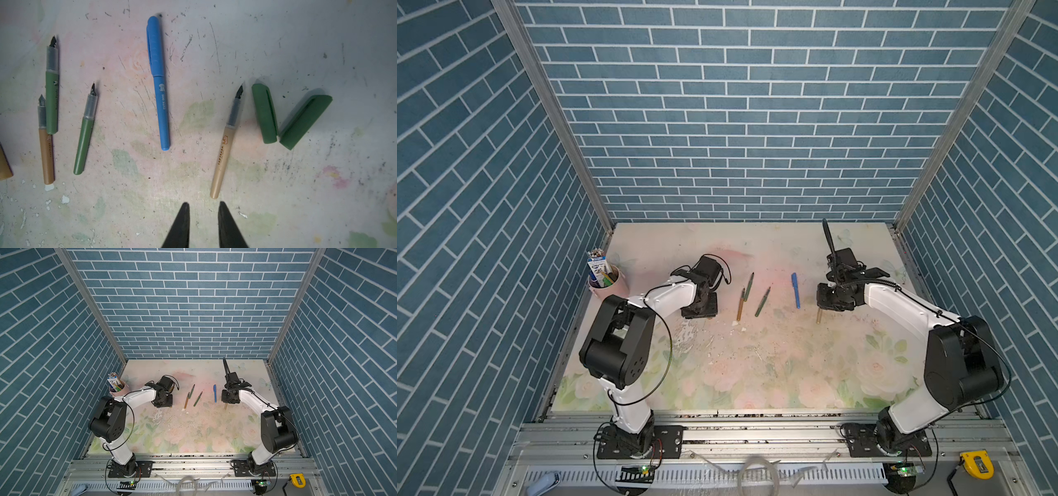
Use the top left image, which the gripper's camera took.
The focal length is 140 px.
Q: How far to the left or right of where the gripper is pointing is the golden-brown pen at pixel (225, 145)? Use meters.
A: 0.026 meters to the right.
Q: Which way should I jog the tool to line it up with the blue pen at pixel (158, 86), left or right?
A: Left.
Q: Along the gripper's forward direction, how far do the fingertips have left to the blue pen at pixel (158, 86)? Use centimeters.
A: 9.9 centimeters.
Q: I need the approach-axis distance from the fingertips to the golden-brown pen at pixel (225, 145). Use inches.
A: 2.6 inches.
